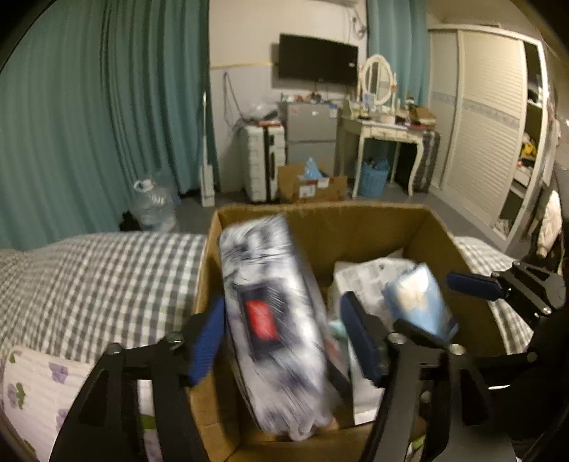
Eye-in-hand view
Prompt: If I'm looking through this camera, how far away is the grey-checked bed at pixel (99, 277), in millimeters? Answer in a sentence.
Response: From the lens, the grey-checked bed at pixel (99, 277) is about 225 millimetres away.

Prompt: If I'm looking through this camera, how far away is the black-and-white floral plastic tissue pack at pixel (274, 320), in millimeters? Answer in a sentence.
Response: From the lens, the black-and-white floral plastic tissue pack at pixel (274, 320) is about 102 millimetres away.

Prompt: If I'm looking through this camera, how far away is the brown cardboard box at pixel (320, 220), in millimeters? Answer in a sentence.
Response: From the lens, the brown cardboard box at pixel (320, 220) is about 189 millimetres away.

Prompt: If I'm looking through this camera, how far away is the surface at (125, 227), in millimeters? Answer in a sentence.
Response: From the lens, the surface at (125, 227) is about 1417 millimetres away.

Prompt: If I'm looking through this camera, how far away is the surface at (226, 218), in millimeters? Answer in a sentence.
Response: From the lens, the surface at (226, 218) is about 171 millimetres away.

Prompt: If I'm looking through this camera, how far away is the surface at (356, 197), in millimeters? Answer in a sentence.
Response: From the lens, the surface at (356, 197) is about 1835 millimetres away.

